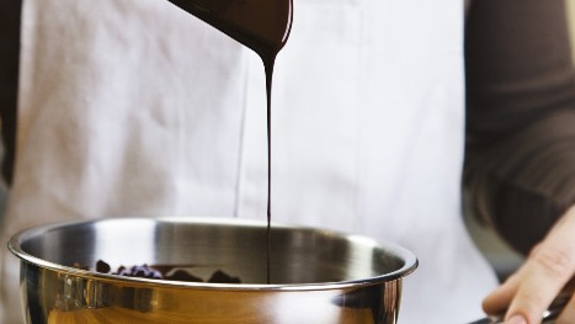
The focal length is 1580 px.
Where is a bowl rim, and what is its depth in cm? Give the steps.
Position in the image: (213, 286)
Edges: (6, 245), (416, 264)
Size in pixels = sqrt((416 - 6)^2 + (264 - 245)^2) = 410 px
Real size: about 20.5 cm
Depth = focal length * real size / size in pixels = 1580 * 20.5 / 410 = 79.0 cm
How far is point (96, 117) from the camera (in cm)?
106.4
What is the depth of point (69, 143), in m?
1.067
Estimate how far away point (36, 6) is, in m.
1.063
